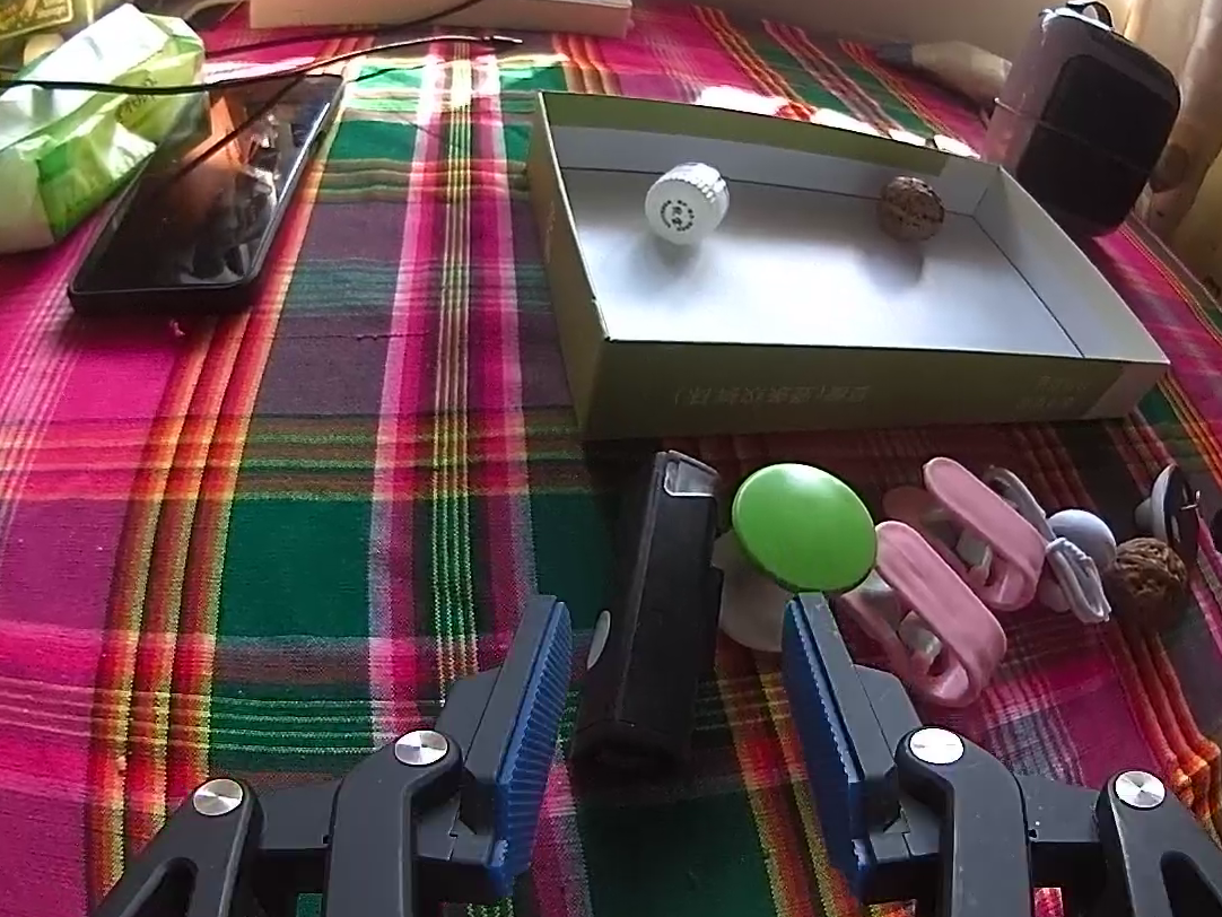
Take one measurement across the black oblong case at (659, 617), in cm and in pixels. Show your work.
Physical span ≈ 2.1 cm
Endpoints: (611, 607), (715, 629)
Apparent span = √((715 - 611)² + (629 - 607)²) = 106 px
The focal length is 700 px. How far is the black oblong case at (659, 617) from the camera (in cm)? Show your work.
Depth = focal length · physical span / apparent span = 700 · 2.1 / 106 = 13.9 cm
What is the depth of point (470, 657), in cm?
13.9
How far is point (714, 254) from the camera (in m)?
0.25
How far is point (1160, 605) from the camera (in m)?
0.17
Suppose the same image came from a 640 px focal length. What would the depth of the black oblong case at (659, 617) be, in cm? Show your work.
Depth = focal length · physical span / apparent span = 640 · 2.1 / 106 = 12.7 cm
